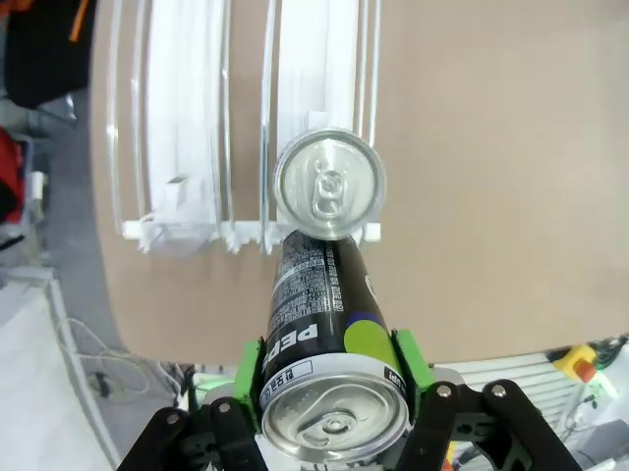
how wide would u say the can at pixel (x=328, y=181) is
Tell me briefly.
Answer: Something like 5.6 centimetres.
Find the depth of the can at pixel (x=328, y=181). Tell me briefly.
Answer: Its depth is about 17.4 centimetres.
